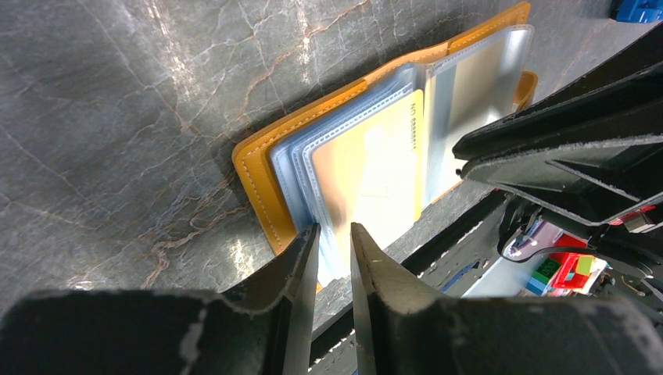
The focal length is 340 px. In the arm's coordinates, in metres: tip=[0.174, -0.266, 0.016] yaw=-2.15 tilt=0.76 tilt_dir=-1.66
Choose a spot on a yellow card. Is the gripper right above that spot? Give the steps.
Yellow card: pixel (367, 163)
Going straight down, the gripper lands at: (331, 230)
Error right in the picture ≈ 0.016 m
Error up in the picture ≈ 0.029 m
Picture right, in the arm's axes = (cos(yaw), sin(yaw)) = (cos(-2.15), sin(-2.15)) = (-0.547, -0.837)
Picture up, in the arm's axes = (-sin(yaw), cos(yaw)) = (0.837, -0.547)
Move = error right × picture right + error up × picture up = 0.016 × (-0.547, -0.837) + 0.029 × (0.837, -0.547) = (0.016, -0.029) m
Goal = tip + move = (0.174, -0.266) + (0.016, -0.029) = (0.190, -0.295) m
Distance to move = √(0.016² + (-0.029)²) = 0.033 m
Lined up (within 0.02 m)? 0.033 ≥ 0.02, so no
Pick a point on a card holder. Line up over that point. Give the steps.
Card holder: pixel (252, 150)
Going straight down, the gripper lands at: (331, 230)
Error right in the picture ≈ -0.030 m
Error up in the picture ≈ 0.046 m
Picture right, in the arm's axes = (cos(yaw), sin(yaw)) = (cos(-2.15), sin(-2.15)) = (-0.547, -0.837)
Picture up, in the arm's axes = (-sin(yaw), cos(yaw)) = (0.837, -0.547)
Move = error right × picture right + error up × picture up = -0.030 × (-0.547, -0.837) + 0.046 × (0.837, -0.547) = (0.055, 0.000) m
Goal = tip + move = (0.174, -0.266) + (0.055, 0.000) = (0.229, -0.266) m
Distance to move = √(0.055² + 0.000²) = 0.055 m
Lined up before moving (within 0.02 m)? 0.055 ≥ 0.02, so no
